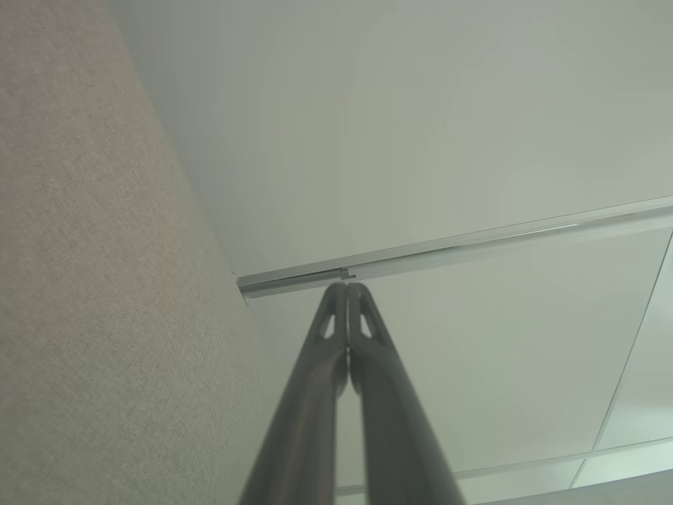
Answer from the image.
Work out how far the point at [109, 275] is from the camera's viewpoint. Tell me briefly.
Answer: The point at [109, 275] is at a depth of 21.7 centimeters.
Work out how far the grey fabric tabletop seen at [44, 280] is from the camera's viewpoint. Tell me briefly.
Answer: The grey fabric tabletop seen at [44, 280] is at a depth of 17.3 centimeters.
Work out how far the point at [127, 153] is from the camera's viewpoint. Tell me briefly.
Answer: The point at [127, 153] is at a depth of 27.0 centimeters.
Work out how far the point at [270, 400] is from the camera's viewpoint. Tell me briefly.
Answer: The point at [270, 400] is at a depth of 44.9 centimeters.
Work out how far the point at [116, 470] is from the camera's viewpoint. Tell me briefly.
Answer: The point at [116, 470] is at a depth of 18.5 centimeters.
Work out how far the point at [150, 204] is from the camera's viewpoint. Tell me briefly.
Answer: The point at [150, 204] is at a depth of 28.2 centimeters.
